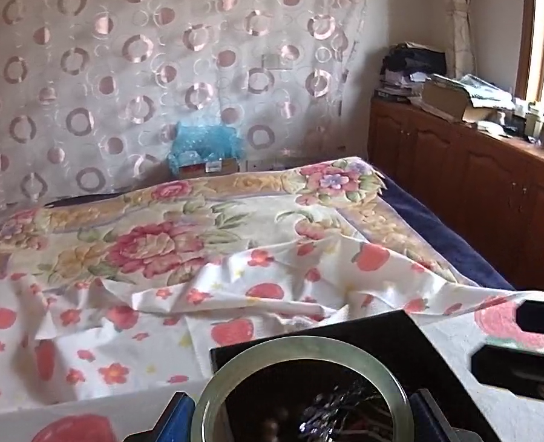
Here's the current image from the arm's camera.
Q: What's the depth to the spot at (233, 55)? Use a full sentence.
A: Measured from the camera, the spot at (233, 55) is 181.2 cm away.
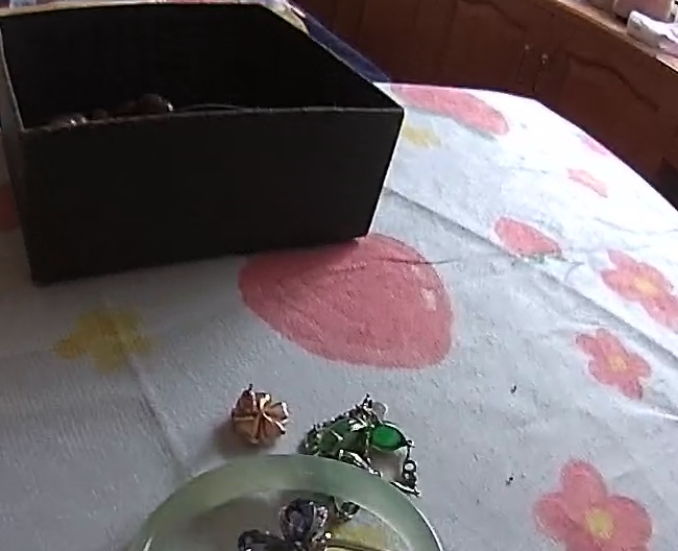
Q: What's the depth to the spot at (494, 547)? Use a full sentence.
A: Measured from the camera, the spot at (494, 547) is 15.7 cm away.
